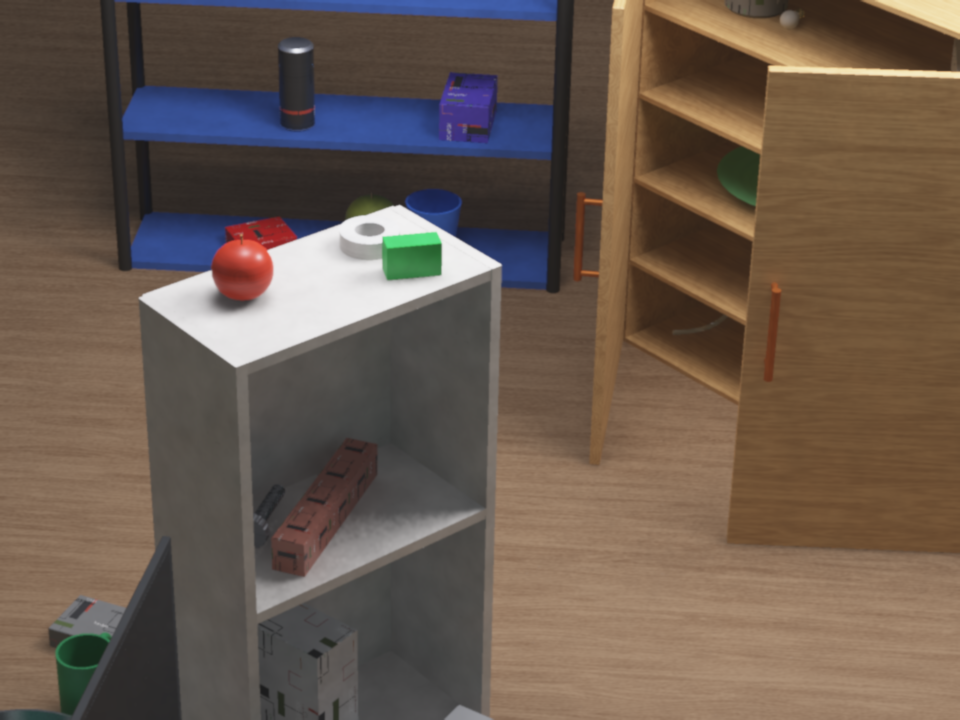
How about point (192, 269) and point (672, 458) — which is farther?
point (192, 269)

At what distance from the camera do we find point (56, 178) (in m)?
3.842

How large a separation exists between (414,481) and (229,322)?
0.382m

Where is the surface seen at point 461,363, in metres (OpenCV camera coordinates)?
(-0.020, 0.004, 2.443)

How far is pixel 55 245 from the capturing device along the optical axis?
364.1 centimetres

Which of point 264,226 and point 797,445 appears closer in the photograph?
point 797,445

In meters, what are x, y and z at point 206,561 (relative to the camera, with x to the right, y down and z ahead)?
(-0.278, 0.204, 2.350)

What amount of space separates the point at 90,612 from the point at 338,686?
1.340 feet

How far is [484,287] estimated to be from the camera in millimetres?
2366

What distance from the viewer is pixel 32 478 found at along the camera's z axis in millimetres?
3079

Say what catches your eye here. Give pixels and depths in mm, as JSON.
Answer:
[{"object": "box", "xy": [324, 507], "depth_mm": 2421}]

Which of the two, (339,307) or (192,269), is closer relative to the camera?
(339,307)

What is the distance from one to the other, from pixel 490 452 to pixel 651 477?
685mm

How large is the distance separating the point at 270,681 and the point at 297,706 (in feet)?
0.138

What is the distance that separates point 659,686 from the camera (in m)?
2.728

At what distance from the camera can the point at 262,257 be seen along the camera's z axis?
2.257m

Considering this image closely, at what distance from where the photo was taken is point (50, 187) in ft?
12.512

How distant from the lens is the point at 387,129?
3.485 meters
